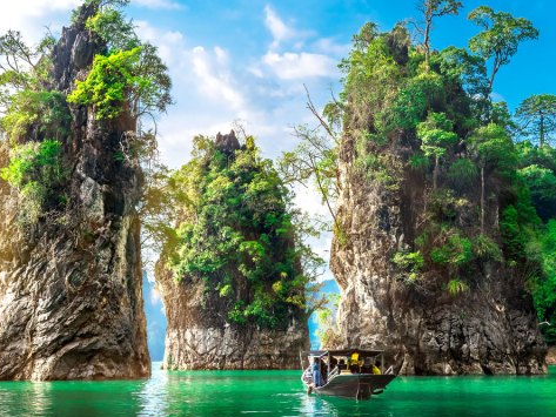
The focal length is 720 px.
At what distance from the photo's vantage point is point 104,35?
153 feet

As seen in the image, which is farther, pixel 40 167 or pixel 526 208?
pixel 526 208

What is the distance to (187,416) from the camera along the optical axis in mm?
19678

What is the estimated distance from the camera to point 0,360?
39.8m

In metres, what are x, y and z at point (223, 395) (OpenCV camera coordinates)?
(-2.14, 7.41, 28.66)

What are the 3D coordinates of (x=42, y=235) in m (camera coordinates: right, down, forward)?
(-13.49, 1.55, 41.38)

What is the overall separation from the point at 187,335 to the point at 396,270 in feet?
89.8

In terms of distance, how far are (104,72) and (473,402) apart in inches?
1174

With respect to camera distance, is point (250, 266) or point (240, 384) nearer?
point (240, 384)

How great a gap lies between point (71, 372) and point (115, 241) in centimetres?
781

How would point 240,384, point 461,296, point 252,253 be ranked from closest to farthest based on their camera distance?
point 240,384, point 461,296, point 252,253

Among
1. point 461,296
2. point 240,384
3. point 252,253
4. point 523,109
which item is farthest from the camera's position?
point 523,109

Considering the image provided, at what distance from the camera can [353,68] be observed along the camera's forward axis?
5366cm

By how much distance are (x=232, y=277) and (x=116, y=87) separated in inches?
1095

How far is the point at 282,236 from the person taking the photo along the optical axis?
2678 inches

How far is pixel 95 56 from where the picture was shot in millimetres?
43633

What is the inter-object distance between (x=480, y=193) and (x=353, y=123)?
33.7 ft

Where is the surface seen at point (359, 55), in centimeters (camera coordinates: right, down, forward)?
(600, -1131, 5350)

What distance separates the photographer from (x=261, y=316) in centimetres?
6528

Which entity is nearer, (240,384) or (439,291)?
(240,384)

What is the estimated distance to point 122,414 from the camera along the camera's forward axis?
19852 millimetres

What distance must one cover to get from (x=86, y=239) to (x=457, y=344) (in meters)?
24.7

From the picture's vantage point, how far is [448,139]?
48.4m
